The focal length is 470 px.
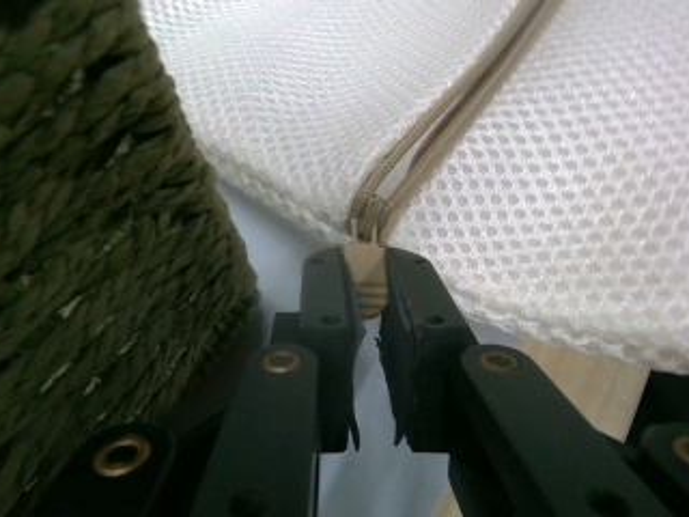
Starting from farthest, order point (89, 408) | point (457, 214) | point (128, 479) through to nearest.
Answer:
point (457, 214), point (89, 408), point (128, 479)

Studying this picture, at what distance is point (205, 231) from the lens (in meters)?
0.083

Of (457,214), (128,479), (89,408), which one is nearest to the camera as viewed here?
(128,479)

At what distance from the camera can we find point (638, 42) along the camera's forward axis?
6.02 inches

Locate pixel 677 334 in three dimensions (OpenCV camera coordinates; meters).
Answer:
(0.067, 0.015, 0.097)

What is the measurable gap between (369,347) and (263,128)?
0.248 ft

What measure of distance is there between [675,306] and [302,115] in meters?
0.107

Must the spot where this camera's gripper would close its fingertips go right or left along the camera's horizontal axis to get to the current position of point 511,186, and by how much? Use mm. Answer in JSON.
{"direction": "right", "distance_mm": 38}

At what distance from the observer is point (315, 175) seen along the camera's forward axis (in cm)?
12.4

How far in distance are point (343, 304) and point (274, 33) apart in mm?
131

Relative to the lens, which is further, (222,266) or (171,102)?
(222,266)

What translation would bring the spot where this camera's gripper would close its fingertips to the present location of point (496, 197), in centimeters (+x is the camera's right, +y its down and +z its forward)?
(3.4, -2.2, 0.2)

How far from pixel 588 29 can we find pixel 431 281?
122mm

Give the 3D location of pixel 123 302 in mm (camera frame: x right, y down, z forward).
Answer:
(-36, 7, 74)

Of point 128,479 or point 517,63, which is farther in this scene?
point 517,63

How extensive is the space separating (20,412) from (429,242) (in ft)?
0.281

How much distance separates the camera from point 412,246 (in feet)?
0.368

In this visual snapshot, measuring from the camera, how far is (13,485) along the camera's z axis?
0.236 ft

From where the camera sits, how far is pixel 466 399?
0.067 m

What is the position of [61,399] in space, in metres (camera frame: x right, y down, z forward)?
(-0.045, 0.022, 0.072)

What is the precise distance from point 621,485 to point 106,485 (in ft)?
0.184

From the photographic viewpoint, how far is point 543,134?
0.128 m

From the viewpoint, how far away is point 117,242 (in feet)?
0.215

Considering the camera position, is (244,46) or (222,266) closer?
(222,266)

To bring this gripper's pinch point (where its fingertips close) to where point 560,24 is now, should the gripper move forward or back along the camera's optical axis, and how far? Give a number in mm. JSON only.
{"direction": "forward", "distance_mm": 45}

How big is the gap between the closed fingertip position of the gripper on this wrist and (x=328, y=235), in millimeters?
16

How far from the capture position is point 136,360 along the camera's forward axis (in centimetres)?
8.5
